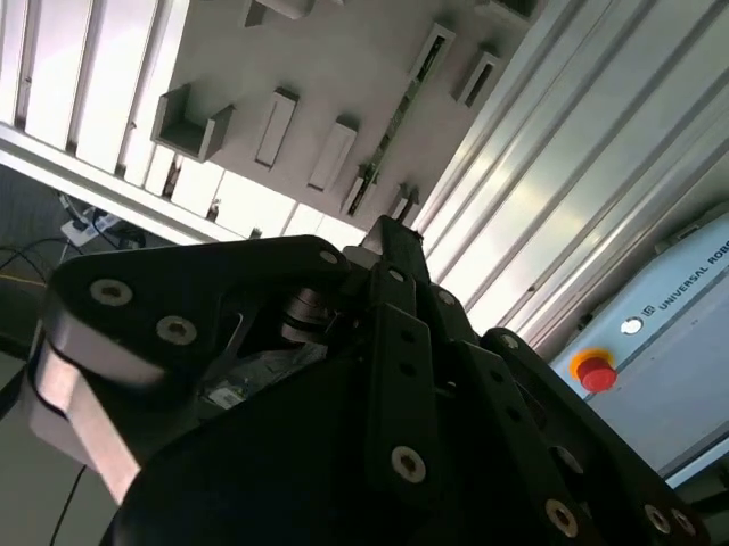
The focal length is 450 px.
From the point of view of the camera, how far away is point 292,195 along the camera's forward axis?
1.177ft

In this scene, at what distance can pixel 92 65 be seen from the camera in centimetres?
32.3

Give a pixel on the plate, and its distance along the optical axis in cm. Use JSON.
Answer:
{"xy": [342, 68], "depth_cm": 30.8}

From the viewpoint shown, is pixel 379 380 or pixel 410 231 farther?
pixel 410 231

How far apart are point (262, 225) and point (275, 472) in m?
0.34

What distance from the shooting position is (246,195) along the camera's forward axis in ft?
1.21

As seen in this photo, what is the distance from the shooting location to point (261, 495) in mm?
60

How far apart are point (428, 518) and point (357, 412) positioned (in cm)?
2.2

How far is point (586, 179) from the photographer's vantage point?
34.8cm

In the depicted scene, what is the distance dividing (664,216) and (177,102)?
1.252 feet

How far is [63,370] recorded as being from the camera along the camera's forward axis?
7.4 cm

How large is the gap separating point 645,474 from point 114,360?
10.3 cm

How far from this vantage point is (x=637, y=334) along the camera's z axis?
0.37 m

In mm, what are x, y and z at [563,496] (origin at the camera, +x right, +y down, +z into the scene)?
(32, 37, 72)

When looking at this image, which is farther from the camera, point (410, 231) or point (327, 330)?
point (410, 231)

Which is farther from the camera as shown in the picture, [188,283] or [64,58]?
[64,58]

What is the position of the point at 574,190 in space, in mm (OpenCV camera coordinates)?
(167, -62, 353)

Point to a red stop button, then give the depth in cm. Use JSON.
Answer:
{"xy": [594, 370], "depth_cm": 37.3}

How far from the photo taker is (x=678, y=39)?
29.6cm
